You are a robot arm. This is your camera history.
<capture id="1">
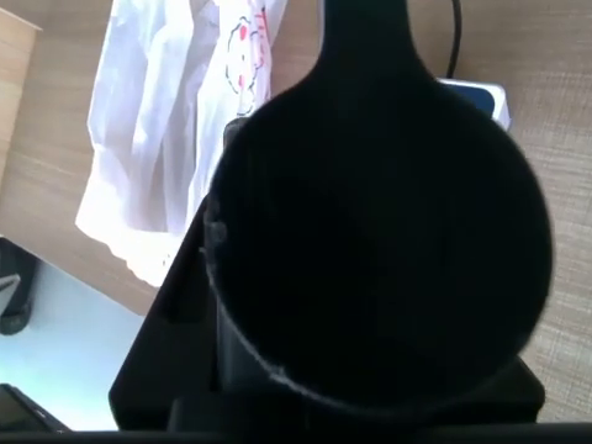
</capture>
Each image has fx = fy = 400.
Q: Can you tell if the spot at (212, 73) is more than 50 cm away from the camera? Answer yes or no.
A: No
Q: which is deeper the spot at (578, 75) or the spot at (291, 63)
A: The spot at (291, 63)
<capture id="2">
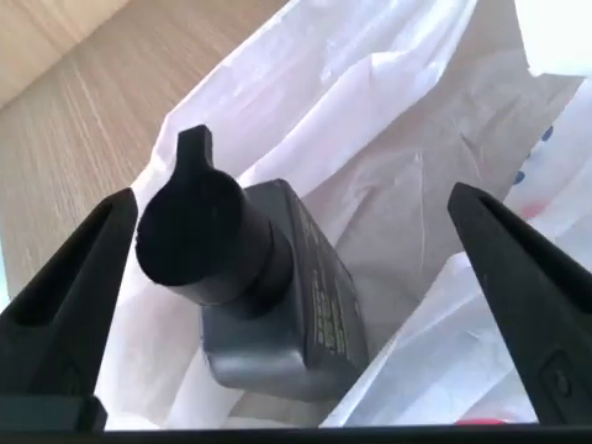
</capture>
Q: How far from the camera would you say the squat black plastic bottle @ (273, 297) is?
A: 11.2 cm
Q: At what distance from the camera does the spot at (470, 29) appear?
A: 22.4 cm
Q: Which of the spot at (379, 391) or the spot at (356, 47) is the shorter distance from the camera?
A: The spot at (379, 391)
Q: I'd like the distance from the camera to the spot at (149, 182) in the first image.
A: 43.1 cm
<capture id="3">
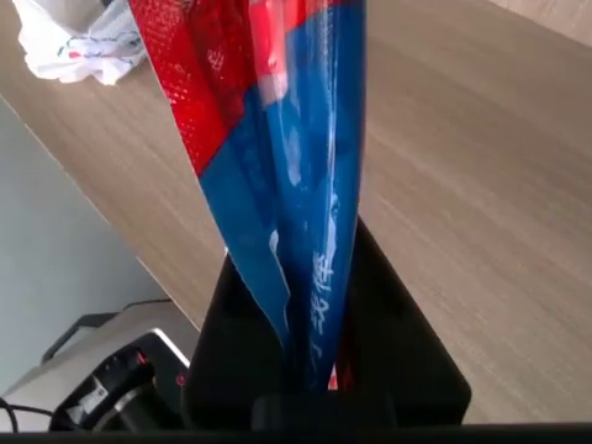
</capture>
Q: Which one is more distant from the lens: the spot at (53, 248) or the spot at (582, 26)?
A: The spot at (53, 248)
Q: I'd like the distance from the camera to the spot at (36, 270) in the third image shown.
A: 116.5 cm
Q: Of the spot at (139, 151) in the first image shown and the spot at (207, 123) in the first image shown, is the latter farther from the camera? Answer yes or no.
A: No
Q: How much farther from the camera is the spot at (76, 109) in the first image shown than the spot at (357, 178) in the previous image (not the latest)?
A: 29.6 cm
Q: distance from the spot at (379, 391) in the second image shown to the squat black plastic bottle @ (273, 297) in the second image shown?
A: 4.7 cm
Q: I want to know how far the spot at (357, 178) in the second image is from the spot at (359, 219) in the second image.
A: 2.4 cm
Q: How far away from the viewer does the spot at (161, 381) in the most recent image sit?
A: 83.5 cm
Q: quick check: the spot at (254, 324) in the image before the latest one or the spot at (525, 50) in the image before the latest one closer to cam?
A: The spot at (254, 324) in the image before the latest one
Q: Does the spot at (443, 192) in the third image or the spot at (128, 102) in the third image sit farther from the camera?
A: The spot at (128, 102) in the third image
